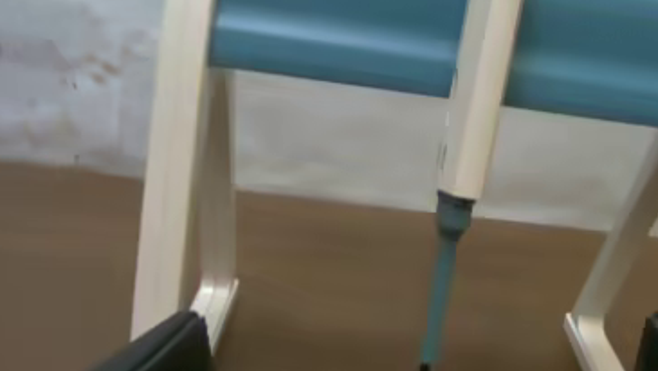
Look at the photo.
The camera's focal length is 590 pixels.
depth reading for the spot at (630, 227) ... 374 mm.
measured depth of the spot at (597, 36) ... 274 mm.
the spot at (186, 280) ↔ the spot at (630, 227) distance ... 278 mm.
